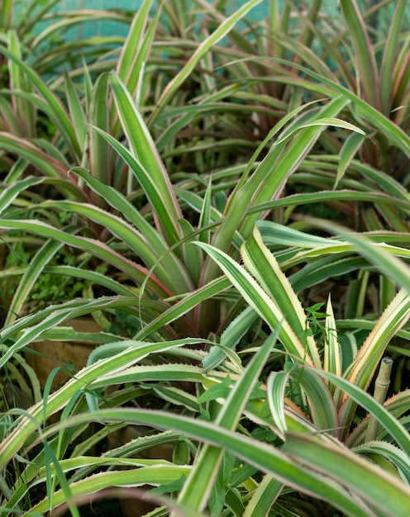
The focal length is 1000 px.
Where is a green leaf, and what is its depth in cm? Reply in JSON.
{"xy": [348, 154], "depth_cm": 194.6}
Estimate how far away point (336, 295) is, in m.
2.220
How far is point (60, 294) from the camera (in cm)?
212.5
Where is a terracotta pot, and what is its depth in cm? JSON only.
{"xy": [62, 353], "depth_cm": 209.2}
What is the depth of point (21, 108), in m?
2.410
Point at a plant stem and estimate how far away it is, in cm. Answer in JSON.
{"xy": [379, 395], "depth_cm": 150.2}
